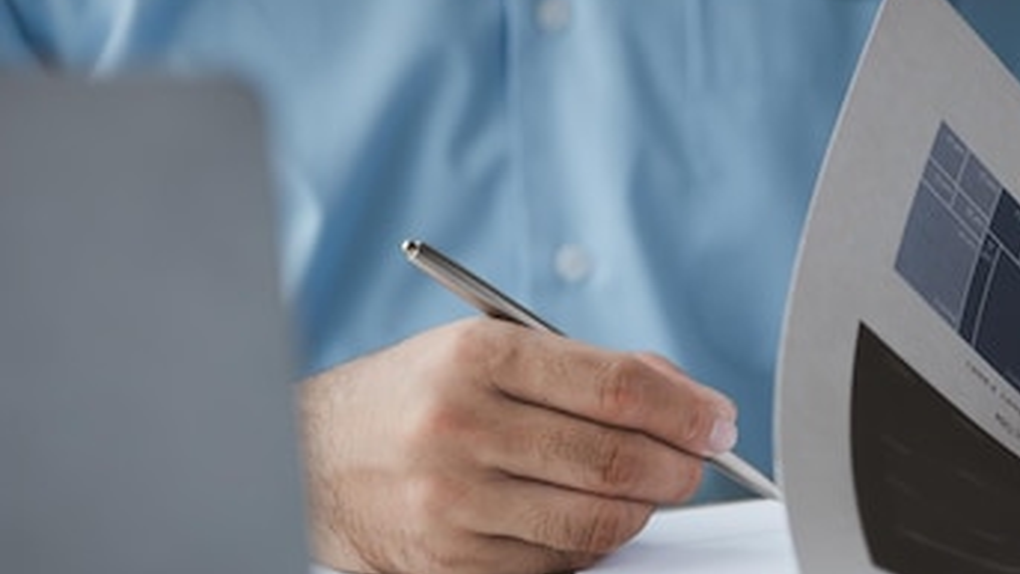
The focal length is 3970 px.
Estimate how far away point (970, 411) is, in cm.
123.6
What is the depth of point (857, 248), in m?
1.192
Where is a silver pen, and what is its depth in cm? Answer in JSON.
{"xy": [542, 325], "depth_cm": 129.9}
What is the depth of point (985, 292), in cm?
124.6
